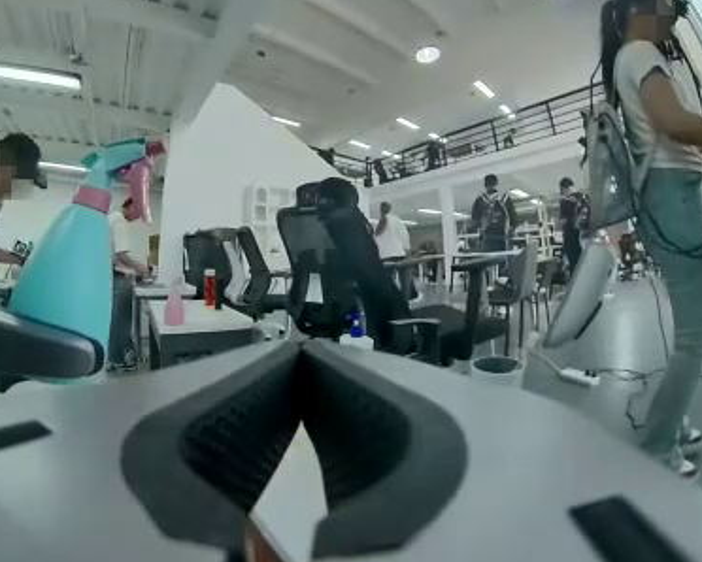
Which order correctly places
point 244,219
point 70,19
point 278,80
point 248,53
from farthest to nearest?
point 278,80 > point 248,53 > point 244,219 > point 70,19

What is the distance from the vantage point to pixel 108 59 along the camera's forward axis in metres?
1.504

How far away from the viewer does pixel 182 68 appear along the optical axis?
1.898 metres

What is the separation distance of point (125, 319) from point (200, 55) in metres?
2.329

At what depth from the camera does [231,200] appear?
11.755 ft

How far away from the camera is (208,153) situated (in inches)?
123.37

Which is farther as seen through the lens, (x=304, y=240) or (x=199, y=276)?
(x=199, y=276)

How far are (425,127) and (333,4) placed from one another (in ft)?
13.122

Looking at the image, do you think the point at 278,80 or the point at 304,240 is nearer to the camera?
the point at 304,240

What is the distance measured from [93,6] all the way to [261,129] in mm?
3269

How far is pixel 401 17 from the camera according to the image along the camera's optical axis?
14.119 feet

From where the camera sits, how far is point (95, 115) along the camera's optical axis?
7.397 feet

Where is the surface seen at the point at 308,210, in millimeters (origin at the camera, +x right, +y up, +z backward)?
(-218, 365, -1444)

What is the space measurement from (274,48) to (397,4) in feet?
9.229

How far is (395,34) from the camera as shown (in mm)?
4804

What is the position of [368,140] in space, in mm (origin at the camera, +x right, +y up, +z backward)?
(605, 3899, -7393)

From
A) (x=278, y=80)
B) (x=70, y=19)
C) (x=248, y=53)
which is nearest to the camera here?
(x=70, y=19)

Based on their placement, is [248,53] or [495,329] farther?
[248,53]

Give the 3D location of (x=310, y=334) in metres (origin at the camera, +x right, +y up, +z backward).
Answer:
(-0.220, -0.304, -1.621)

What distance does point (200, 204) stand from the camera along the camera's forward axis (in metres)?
3.095

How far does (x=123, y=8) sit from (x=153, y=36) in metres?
0.463

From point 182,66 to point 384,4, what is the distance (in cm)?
461.0

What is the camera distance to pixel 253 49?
15.064ft
